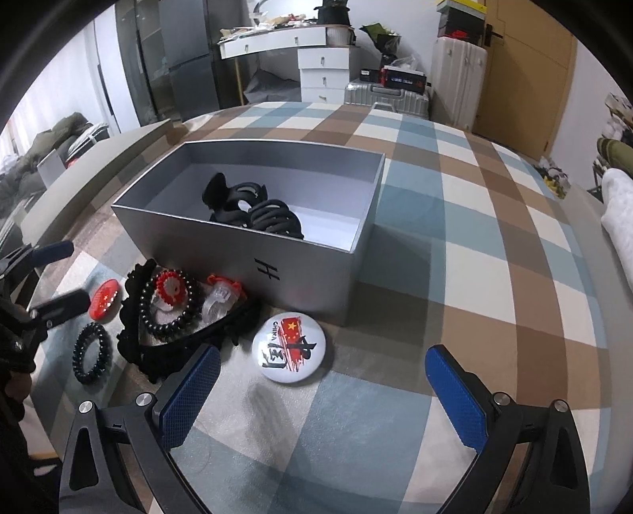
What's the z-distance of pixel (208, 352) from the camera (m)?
0.096 m
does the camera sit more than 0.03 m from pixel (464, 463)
yes
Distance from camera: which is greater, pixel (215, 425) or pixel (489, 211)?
pixel (489, 211)
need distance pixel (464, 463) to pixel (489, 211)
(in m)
0.236 m
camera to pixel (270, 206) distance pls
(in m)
0.149 m
